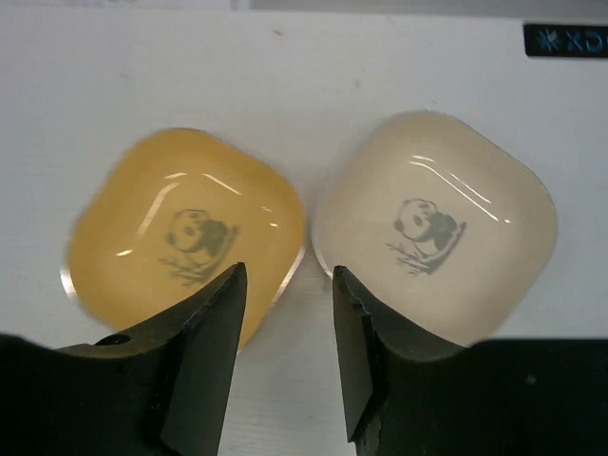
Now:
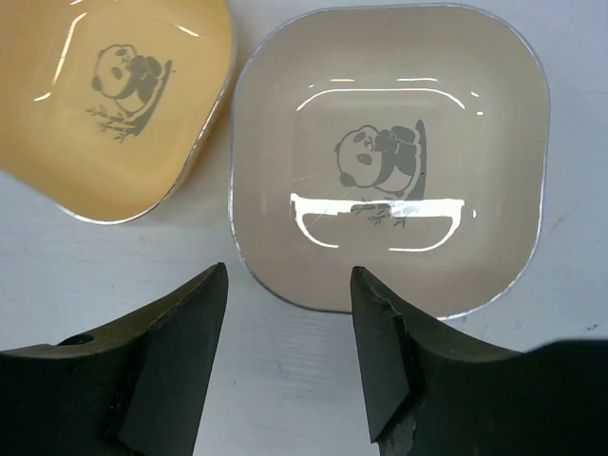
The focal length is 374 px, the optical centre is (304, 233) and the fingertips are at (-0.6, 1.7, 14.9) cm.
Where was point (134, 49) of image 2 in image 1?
[207, 214]
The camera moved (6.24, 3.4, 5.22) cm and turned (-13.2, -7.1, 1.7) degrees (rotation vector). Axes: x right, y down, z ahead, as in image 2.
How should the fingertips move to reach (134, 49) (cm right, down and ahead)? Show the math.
Same point in image 1: (207, 214)
Lens distortion: small
Without the rotation = (207, 214) rotated by (13.2, 7.1, -1.7) degrees = (251, 129)
Parallax in x = 251 - 134 = 117 px
Pixels from centre = 251 - 304 = -53 px
Depth = (focal length * move right - pixels from centre * move ahead) / parallax = (374 * 6.24 - (-53) * 5.22) / 117 = (2333.76 - (-276.66)) / 117 = 2610.42 / 117 = 22.3 cm
Right of the camera ≈ -10.3 cm
Down from the camera ≈ -11.1 cm
Offset = (right, down, depth) - fingertips = (-10.3, -11.1, 22.3) - (-0.6, 1.7, 14.9) = (-9.7, -12.8, 7.4) cm
Would closing now pinch that exact spot? no
